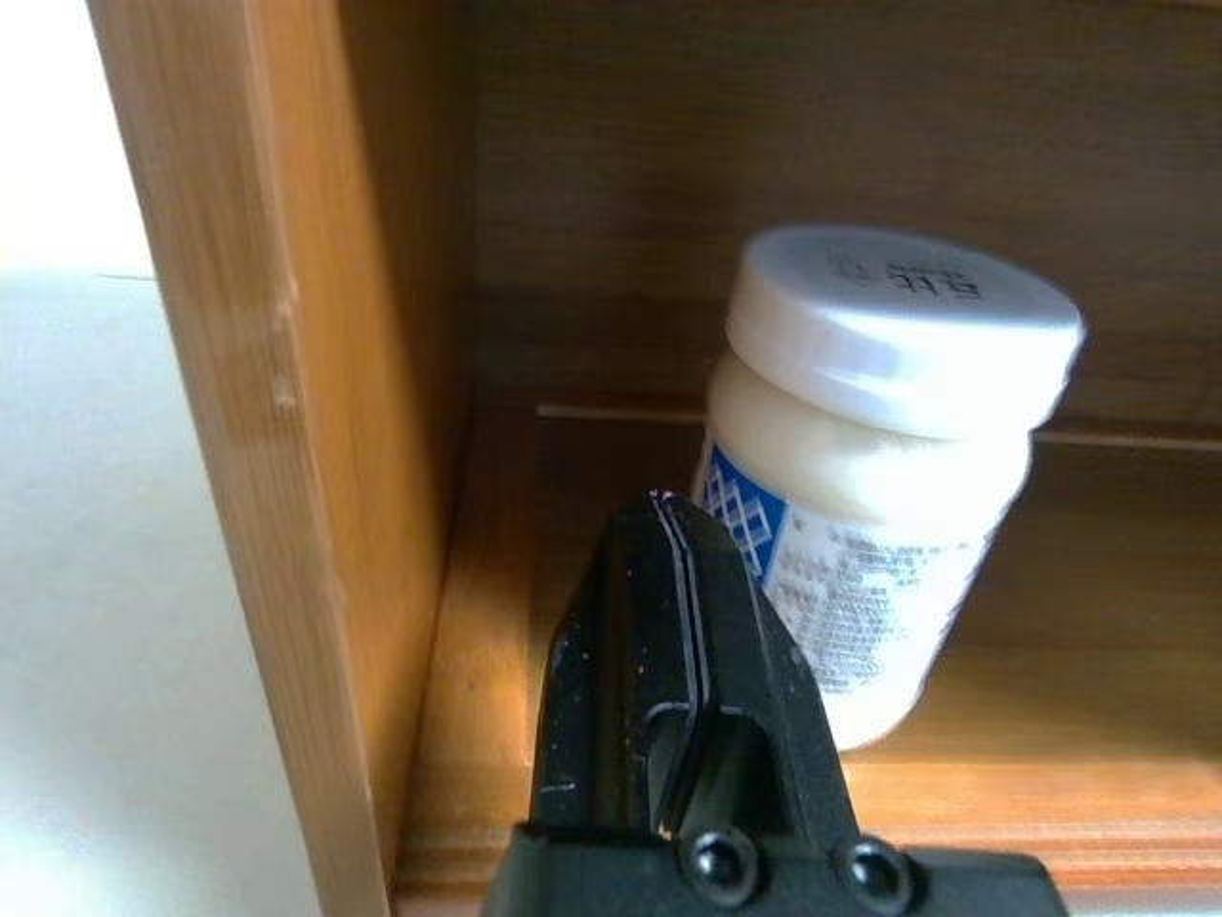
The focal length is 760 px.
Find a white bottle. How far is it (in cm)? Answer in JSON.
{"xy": [892, 367], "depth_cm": 11.2}
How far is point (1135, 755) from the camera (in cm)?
17.2
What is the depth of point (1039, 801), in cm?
15.9
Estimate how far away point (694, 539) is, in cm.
8.8
